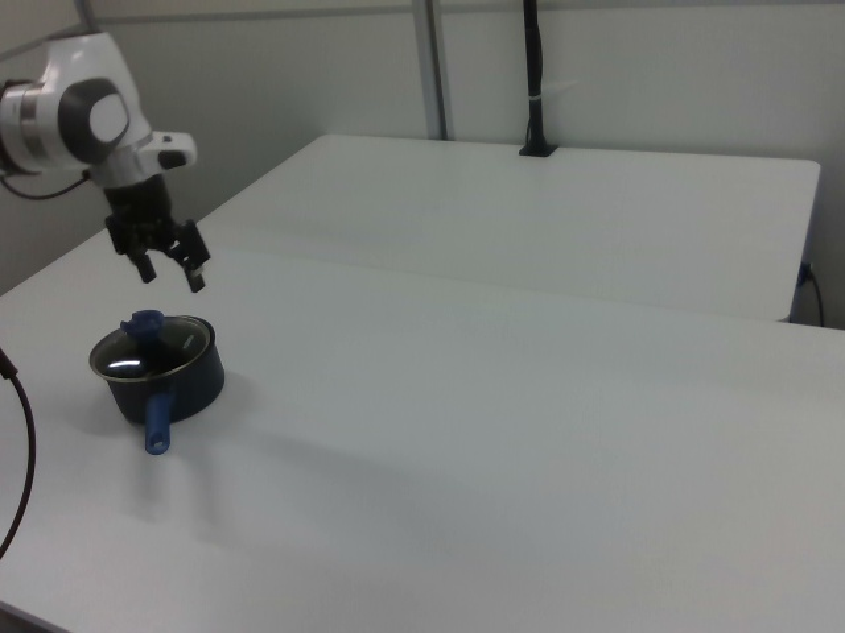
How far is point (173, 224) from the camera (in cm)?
103.9
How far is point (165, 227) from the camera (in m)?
1.034
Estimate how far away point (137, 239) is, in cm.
105.9
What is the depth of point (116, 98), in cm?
90.3
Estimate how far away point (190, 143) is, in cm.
101.0
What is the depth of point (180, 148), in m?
0.989
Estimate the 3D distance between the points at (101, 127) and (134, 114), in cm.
9.5
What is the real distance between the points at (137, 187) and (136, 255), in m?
0.125
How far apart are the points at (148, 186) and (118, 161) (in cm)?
5.2
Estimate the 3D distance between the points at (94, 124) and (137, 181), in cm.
12.7
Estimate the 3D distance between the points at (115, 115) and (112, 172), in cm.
9.4
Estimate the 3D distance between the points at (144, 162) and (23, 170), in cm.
13.9
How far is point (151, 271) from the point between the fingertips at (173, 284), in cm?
4.5
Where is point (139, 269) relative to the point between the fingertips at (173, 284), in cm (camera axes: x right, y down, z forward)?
-4.8, -2.0, 0.0
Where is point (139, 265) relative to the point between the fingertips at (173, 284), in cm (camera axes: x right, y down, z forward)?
-4.7, -2.5, -0.3
